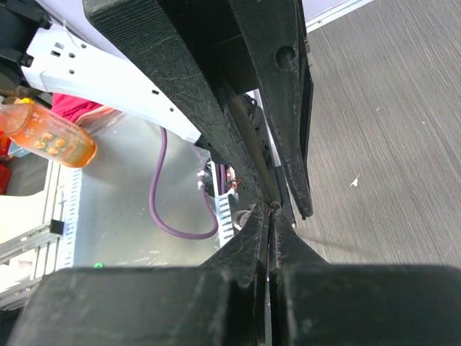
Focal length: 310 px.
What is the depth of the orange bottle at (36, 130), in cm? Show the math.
True size: about 8.7 cm
Edges: (27, 149), (47, 109)
Size in pixels = sqrt((47 - 27)^2 + (149 - 109)^2) = 45 px
Distance from the camera = focal length * true size / size in pixels = 310 * 8.7 / 45 = 59.9 cm
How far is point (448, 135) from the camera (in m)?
0.42
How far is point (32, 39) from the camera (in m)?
0.33
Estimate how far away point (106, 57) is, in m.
0.35
